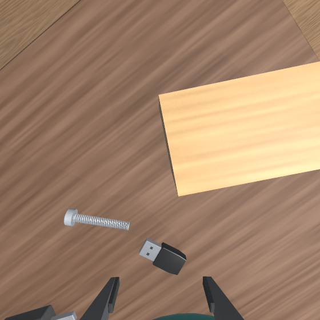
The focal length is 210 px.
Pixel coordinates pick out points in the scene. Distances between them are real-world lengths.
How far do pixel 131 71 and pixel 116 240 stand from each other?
119 mm

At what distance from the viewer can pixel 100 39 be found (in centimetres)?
13.3

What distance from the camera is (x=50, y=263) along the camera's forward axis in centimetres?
15.5

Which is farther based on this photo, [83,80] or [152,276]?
[152,276]

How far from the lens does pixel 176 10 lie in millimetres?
131

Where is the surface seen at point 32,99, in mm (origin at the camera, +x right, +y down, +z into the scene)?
(-84, -40, 138)

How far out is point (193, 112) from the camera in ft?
0.287

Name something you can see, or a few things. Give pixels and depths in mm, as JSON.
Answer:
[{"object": "bolt", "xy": [77, 217], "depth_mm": 142}, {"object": "plug", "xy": [163, 256], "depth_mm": 146}, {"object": "block", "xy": [243, 129], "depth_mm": 88}]

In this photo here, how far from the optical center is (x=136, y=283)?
0.516 ft

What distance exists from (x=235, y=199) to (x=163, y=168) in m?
0.056

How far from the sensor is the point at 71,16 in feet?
0.430

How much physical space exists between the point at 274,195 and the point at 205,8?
132mm

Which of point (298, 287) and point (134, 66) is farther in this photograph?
point (298, 287)

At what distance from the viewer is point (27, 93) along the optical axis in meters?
0.138

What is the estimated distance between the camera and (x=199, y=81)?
137 millimetres

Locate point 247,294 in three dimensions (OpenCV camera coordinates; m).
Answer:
(0.067, 0.103, 0.159)
